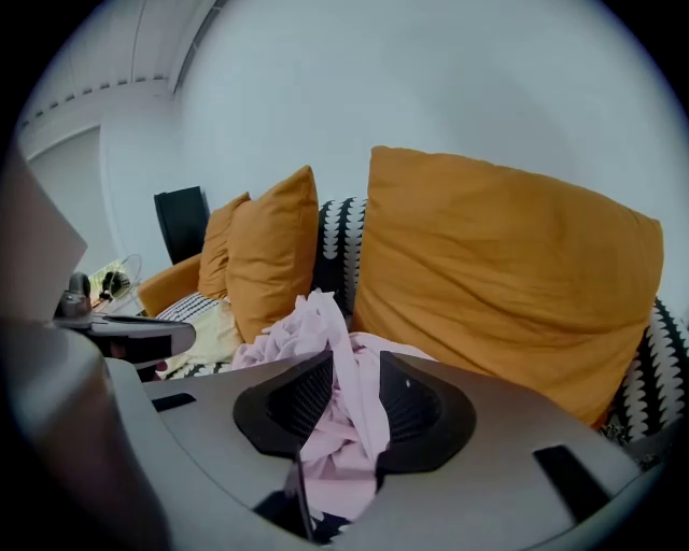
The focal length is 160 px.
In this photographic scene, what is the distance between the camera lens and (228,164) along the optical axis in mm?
643

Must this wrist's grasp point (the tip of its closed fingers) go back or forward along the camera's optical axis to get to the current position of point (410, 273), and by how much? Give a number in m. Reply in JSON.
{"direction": "forward", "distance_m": 0.075}

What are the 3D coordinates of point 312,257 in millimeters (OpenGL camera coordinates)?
(-74, 30, -295)

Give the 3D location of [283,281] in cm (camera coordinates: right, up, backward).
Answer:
(-11.3, -1.3, -25.4)

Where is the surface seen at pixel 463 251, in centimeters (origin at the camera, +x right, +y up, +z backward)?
(11.2, 2.3, -14.5)

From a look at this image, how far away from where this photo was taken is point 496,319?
131 mm

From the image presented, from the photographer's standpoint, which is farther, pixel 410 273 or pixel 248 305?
pixel 248 305

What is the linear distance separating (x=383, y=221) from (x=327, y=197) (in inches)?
12.46

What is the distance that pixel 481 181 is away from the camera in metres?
0.132

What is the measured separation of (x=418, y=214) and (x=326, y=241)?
0.276 m

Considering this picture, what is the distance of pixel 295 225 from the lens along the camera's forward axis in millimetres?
237

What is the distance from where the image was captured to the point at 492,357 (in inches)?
5.19

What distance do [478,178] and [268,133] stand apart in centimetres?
67.5

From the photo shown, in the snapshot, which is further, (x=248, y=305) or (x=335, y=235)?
(x=335, y=235)

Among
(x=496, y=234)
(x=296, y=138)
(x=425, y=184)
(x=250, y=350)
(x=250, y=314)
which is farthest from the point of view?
(x=296, y=138)

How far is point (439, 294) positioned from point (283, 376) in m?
0.162

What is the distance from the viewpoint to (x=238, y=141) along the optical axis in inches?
21.12

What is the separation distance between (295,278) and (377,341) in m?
0.167

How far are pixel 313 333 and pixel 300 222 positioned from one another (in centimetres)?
16.6

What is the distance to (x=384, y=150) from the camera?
210 mm

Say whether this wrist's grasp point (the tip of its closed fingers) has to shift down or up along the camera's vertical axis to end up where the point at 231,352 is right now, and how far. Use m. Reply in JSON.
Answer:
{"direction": "down", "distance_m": 0.109}

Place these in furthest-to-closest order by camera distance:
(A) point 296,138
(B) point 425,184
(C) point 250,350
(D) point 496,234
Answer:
(A) point 296,138
(C) point 250,350
(B) point 425,184
(D) point 496,234

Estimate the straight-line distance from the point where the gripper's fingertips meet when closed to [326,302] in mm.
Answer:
121

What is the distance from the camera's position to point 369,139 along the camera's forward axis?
0.319 metres

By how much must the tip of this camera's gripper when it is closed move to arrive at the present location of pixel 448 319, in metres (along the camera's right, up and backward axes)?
(0.111, 0.004, -0.053)

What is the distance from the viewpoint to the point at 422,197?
0.544 feet

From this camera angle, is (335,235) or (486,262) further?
(335,235)
